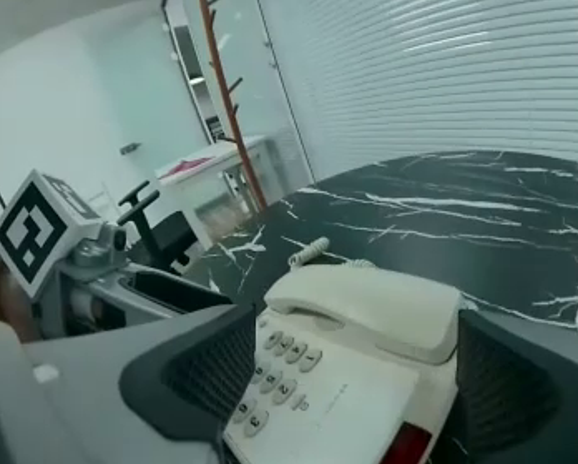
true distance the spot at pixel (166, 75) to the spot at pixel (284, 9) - 2492 millimetres
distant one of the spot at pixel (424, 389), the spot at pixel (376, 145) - the spot at pixel (376, 145)
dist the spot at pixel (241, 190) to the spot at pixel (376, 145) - 1053 millimetres
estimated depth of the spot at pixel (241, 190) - 1654 millimetres
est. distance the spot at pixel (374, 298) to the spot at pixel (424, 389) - 71 millimetres
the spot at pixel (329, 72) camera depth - 781 millimetres
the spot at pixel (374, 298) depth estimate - 178 millimetres
